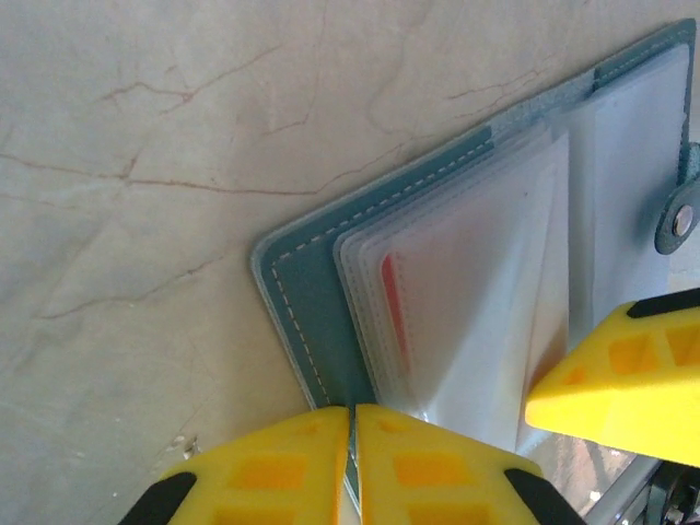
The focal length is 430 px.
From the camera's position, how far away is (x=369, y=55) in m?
0.075

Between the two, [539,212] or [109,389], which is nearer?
[109,389]

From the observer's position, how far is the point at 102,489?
68 millimetres

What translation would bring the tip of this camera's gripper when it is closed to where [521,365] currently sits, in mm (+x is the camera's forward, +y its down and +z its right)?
(19, -9, 45)

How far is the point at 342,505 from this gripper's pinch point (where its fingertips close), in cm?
2.5

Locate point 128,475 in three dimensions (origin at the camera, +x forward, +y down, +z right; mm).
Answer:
(70, 35, -35)

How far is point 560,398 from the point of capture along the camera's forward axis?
0.362 ft

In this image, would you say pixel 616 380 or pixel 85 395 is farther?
pixel 616 380

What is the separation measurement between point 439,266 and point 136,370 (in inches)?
2.24

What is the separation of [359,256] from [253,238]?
18 millimetres

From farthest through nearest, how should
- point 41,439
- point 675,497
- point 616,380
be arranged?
point 675,497 > point 616,380 > point 41,439

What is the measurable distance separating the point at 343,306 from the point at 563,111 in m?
0.077

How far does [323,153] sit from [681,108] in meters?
0.140

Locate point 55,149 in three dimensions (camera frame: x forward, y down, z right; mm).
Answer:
(53, -14, -36)

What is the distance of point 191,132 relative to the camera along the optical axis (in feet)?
0.202

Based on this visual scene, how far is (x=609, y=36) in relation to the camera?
0.116 m

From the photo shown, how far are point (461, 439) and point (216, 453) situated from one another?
0.040m

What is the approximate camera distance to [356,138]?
0.255 ft

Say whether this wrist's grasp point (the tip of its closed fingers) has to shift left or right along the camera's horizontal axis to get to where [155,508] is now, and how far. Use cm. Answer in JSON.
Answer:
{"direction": "left", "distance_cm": 2.5}

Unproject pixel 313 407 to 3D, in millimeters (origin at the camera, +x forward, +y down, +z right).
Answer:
(87, 29, -6)

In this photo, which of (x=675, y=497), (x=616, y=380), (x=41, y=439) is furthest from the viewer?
(x=675, y=497)

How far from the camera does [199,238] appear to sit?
6.6 cm

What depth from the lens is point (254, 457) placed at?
0.069m

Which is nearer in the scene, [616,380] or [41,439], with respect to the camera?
[41,439]

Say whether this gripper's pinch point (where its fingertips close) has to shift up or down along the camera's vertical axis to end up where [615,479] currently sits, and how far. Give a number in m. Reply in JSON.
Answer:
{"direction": "down", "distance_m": 0.088}

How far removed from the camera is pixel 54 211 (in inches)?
2.15
